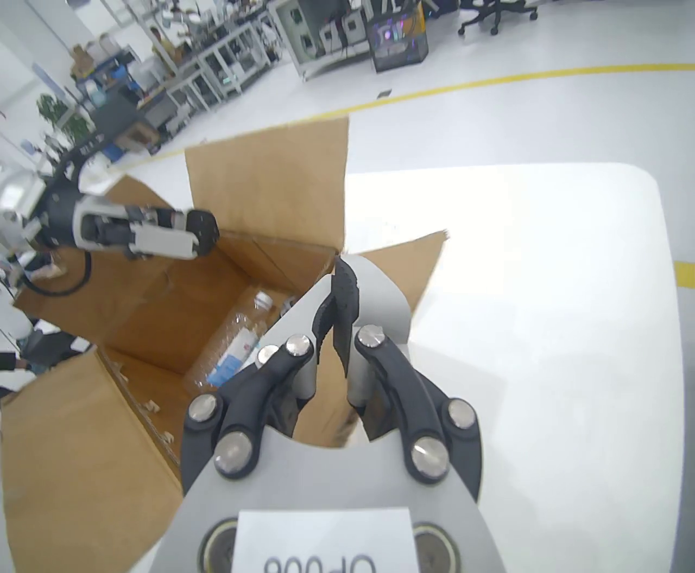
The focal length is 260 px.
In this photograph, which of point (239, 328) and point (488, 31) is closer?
point (239, 328)

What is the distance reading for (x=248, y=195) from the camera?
334 millimetres

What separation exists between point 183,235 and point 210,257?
0.249m

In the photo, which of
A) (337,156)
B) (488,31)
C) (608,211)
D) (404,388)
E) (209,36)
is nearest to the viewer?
(404,388)

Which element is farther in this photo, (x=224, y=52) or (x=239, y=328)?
(x=224, y=52)

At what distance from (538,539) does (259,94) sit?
4761 millimetres

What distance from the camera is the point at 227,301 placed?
0.498 m

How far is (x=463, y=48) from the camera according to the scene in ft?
6.989

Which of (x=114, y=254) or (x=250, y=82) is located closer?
(x=114, y=254)

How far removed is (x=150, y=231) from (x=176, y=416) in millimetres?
206

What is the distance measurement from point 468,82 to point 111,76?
19.110 feet

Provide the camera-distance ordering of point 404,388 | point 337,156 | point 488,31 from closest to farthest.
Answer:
1. point 404,388
2. point 337,156
3. point 488,31

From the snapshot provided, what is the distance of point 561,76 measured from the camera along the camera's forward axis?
1.442 metres

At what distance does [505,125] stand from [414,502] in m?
1.884

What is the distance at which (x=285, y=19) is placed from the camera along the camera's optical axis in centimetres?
277.6

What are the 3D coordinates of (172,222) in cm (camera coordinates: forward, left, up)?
(30.5, 19.5, 6.3)

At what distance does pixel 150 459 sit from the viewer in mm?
202

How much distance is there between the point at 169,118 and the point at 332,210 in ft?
19.290

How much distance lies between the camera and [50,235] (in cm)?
22.1

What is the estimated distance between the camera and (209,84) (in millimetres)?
4163

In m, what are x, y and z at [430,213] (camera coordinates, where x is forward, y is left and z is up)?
(0.441, -0.160, 0.106)

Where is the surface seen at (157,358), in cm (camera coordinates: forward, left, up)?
(42.4, 29.8, -13.9)

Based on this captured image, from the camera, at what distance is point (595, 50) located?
4.778ft
